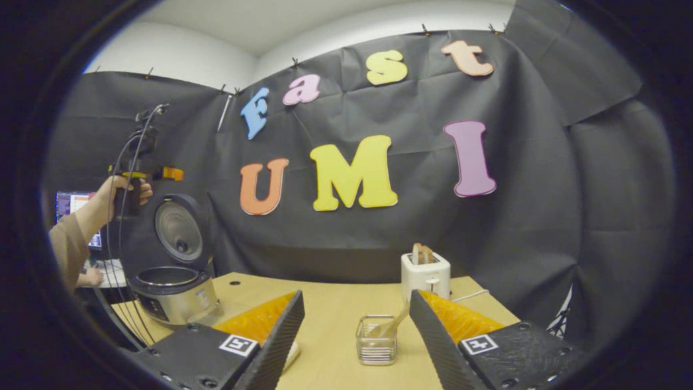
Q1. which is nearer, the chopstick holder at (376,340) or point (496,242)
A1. The chopstick holder at (376,340).

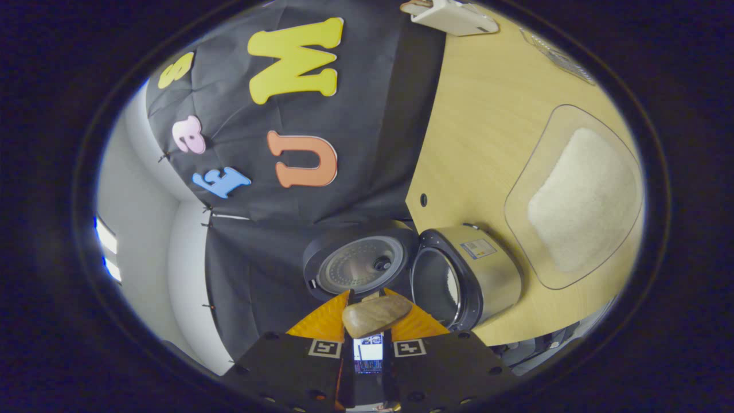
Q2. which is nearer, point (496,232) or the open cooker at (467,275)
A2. The open cooker at (467,275).

